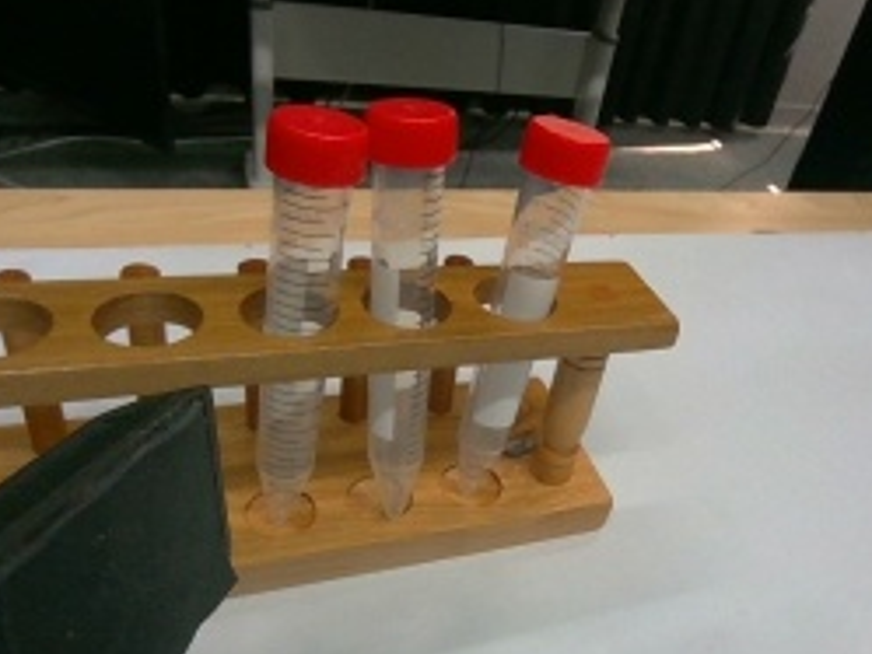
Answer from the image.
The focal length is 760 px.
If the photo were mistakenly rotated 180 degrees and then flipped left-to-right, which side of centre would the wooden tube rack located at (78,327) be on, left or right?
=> left
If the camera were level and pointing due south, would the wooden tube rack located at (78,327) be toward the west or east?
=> east
